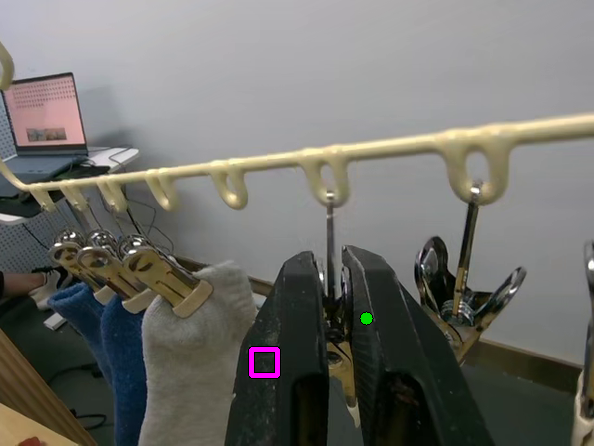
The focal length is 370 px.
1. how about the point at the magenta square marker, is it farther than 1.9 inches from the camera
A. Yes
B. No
A. Yes
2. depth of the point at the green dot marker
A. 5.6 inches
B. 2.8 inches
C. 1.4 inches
B. 2.8 inches
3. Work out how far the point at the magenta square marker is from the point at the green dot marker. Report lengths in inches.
0.9 inches
